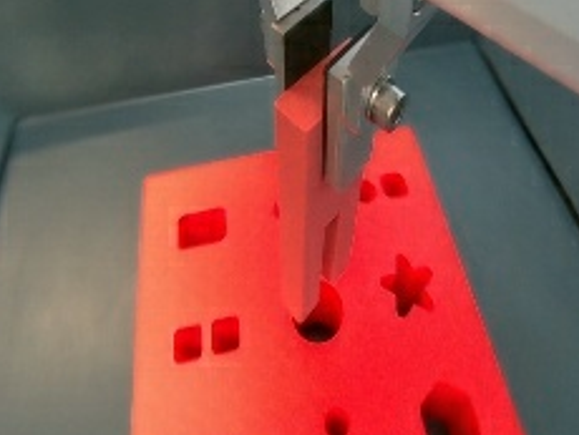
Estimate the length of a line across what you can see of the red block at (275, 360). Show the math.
Physical size ~ 22.5 cm
Edge pixels: (135, 385), (482, 325)
Size in pixels = sqrt((482 - 135)**2 + (385 - 325)**2) = 352 px
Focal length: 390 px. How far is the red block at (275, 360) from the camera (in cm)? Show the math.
Depth = focal length * physical size / size in pixels = 390 * 22.5 / 352 = 24.9 cm
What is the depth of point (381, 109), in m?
0.115
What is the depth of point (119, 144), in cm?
40.2
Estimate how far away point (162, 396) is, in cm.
24.1
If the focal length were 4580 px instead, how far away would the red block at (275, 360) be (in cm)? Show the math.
Depth = focal length * physical size / size in pixels = 4580 * 22.5 / 352 = 292.8 cm
